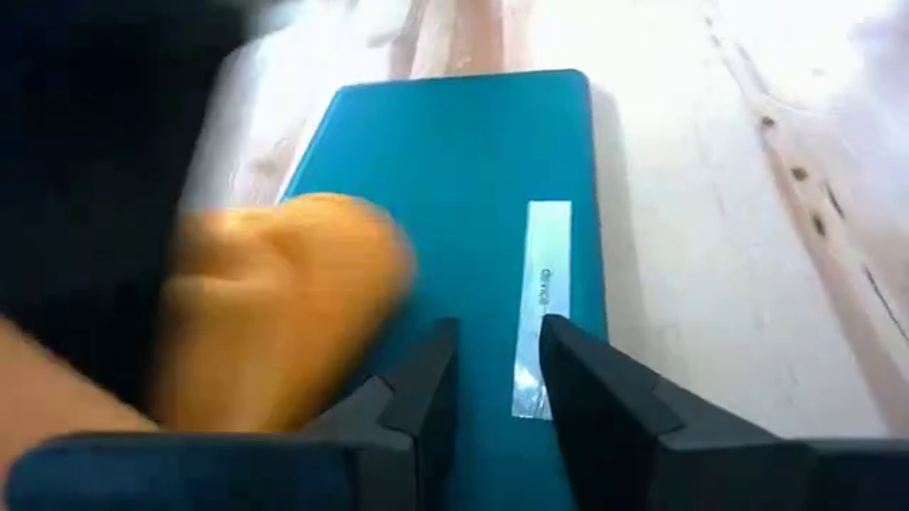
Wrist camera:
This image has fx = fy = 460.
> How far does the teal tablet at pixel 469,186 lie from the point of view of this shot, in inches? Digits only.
5.9
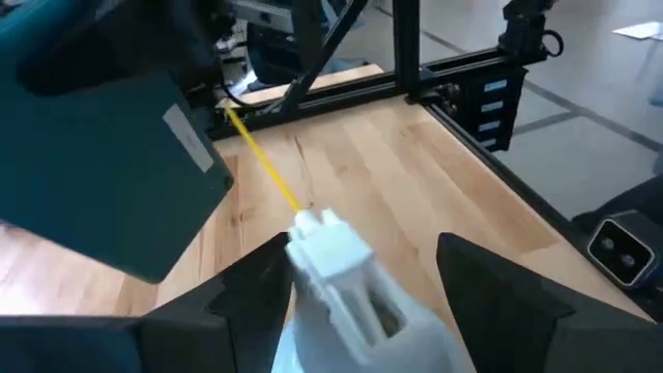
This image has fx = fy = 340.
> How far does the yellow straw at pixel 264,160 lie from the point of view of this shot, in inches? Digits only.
19.8
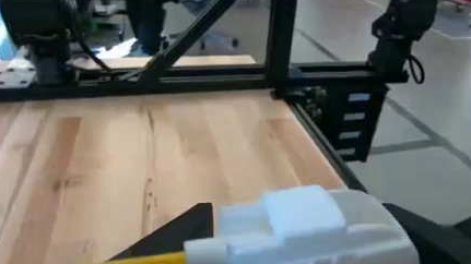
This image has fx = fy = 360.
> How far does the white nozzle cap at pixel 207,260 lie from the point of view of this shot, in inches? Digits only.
2.9
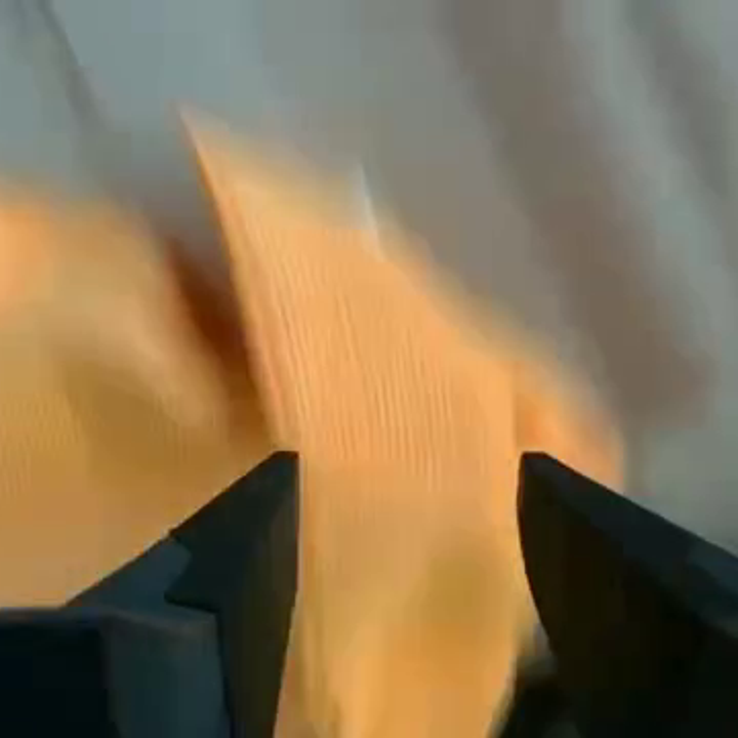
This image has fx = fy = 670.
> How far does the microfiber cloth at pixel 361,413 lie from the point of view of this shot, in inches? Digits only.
5.8
